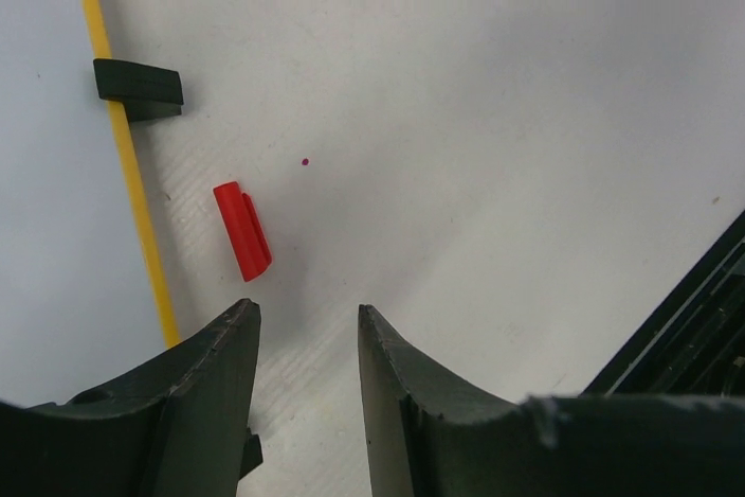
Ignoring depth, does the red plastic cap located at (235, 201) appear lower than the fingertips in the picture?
No.
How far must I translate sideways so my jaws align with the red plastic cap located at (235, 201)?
Left by 32 millimetres.
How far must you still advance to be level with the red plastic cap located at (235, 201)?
About 60 millimetres.
